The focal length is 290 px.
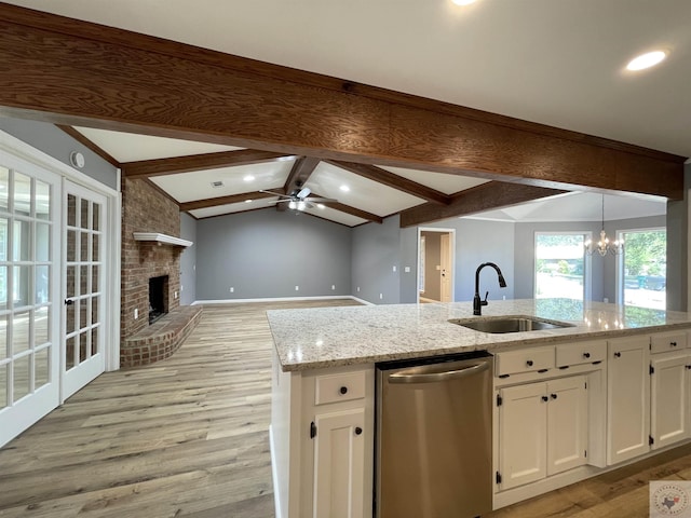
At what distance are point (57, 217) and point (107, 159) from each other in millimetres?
958

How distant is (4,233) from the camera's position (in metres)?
1.91

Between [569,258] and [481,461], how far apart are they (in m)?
8.18

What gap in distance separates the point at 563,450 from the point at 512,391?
22.2 inches

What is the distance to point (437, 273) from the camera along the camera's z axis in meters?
8.99

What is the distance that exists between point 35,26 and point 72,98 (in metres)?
0.31

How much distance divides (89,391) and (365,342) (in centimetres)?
291

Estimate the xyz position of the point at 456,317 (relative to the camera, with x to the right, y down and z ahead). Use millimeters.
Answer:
(782, 416, 2082)

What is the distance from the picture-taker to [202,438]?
2102 mm

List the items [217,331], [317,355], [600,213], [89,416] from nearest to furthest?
[317,355]
[89,416]
[217,331]
[600,213]

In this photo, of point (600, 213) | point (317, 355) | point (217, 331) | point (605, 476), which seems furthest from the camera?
point (600, 213)

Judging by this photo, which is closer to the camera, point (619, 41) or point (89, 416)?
point (619, 41)

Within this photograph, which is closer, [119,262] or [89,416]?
[89,416]

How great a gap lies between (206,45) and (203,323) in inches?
205

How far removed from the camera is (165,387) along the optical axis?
2867 millimetres

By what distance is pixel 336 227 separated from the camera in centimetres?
920

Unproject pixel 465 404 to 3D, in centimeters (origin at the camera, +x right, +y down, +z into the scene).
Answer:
(57, 69, 140)

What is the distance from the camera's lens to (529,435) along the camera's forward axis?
5.13 ft

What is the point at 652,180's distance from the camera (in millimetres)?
2723

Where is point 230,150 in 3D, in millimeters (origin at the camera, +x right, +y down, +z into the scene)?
(-1431, -1350, 3664)

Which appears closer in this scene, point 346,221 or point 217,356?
point 217,356

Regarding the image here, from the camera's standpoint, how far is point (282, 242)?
28.2 feet

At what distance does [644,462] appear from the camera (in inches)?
75.9
